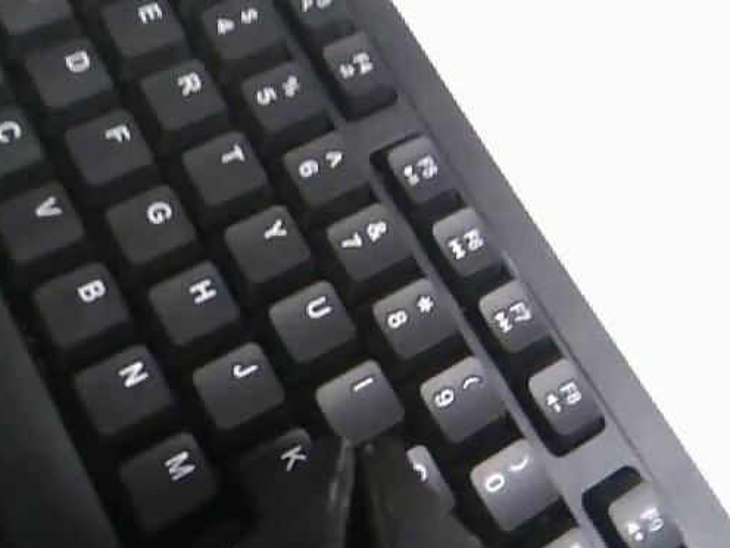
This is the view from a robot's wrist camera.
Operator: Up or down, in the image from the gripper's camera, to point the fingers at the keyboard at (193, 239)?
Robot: Camera frame says up.
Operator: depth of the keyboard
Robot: 14.9 cm from the camera.
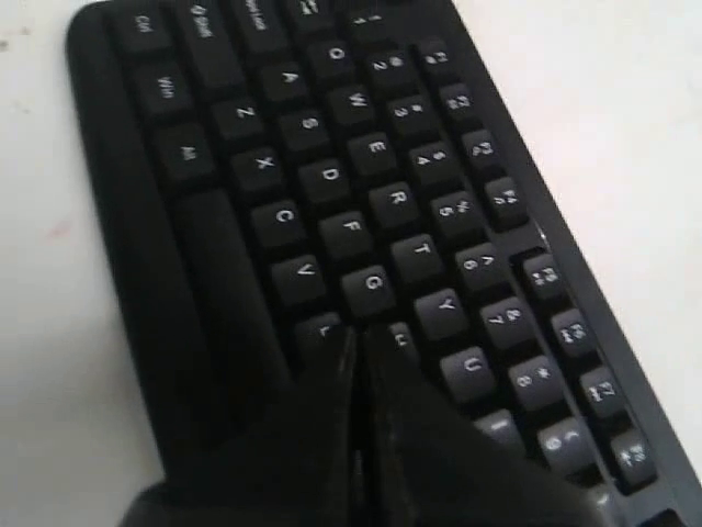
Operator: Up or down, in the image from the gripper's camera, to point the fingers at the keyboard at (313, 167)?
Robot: Camera frame says up.
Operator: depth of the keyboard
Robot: 17.6 cm from the camera.
